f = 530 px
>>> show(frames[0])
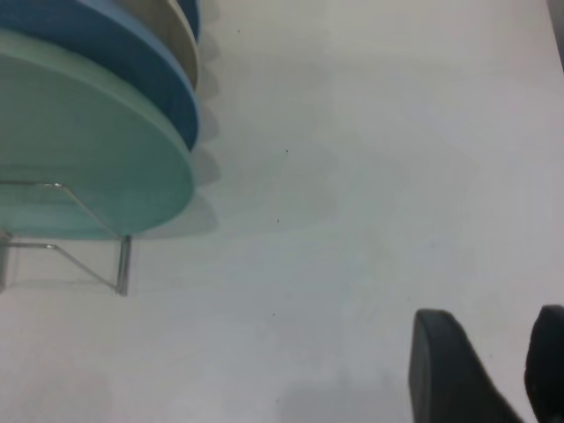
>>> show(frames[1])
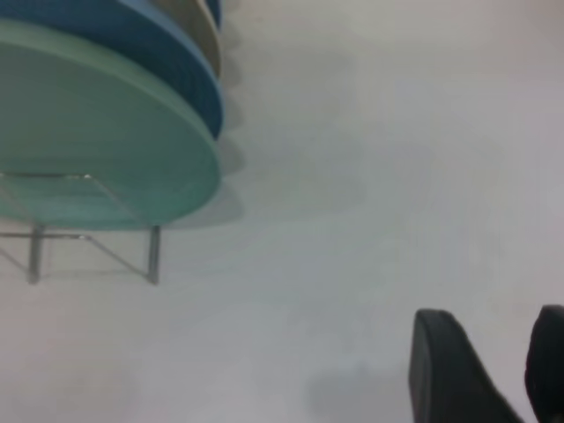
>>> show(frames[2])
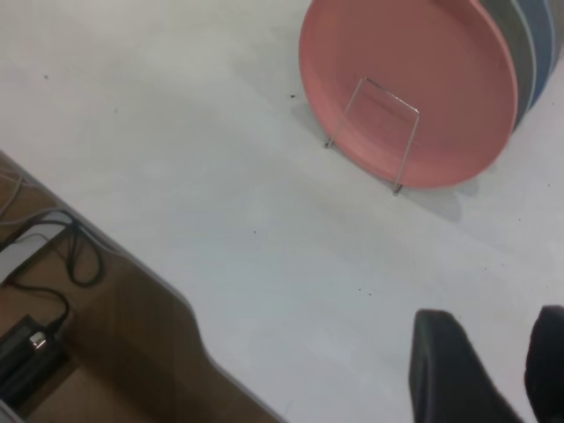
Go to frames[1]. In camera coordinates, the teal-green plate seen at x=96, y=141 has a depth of 12.1 in.
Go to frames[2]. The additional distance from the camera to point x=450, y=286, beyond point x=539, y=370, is 13.7 in.
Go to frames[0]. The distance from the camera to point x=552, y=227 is 16.6 in.
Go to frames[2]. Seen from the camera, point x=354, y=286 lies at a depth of 18.1 in.
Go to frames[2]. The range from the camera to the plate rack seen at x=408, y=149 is 18.7 in.
